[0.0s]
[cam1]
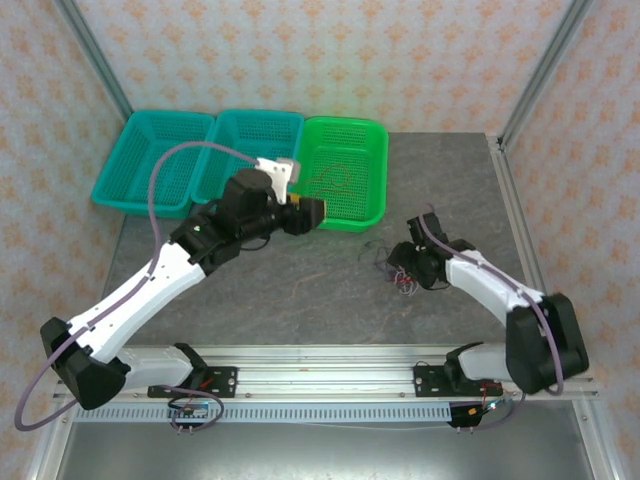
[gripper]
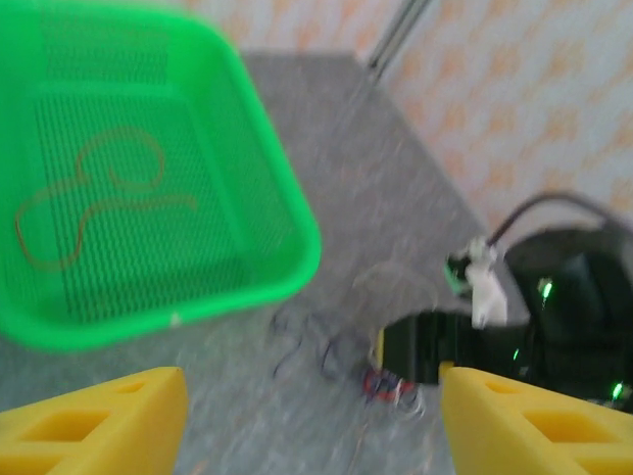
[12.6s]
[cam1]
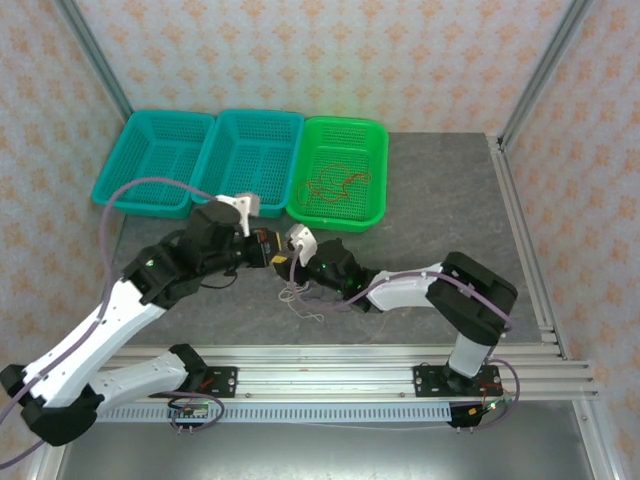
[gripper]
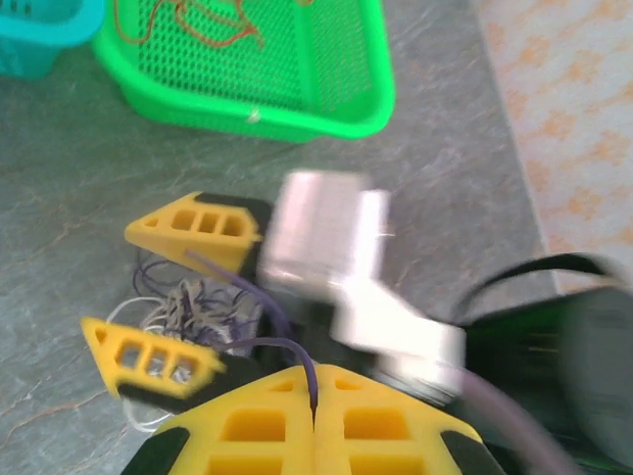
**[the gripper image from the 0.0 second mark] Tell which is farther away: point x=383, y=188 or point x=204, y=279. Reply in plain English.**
Point x=383, y=188 is further.

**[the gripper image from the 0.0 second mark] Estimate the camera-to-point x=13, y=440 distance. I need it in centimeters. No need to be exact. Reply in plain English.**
It's roughly 6 cm from the lens.

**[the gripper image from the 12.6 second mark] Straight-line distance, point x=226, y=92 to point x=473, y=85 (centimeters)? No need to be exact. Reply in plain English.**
The distance is about 43 cm.

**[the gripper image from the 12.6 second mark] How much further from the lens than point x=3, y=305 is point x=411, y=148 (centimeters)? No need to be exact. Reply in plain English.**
Around 26 cm, I think.

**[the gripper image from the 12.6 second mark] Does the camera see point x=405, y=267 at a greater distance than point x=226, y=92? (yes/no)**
yes

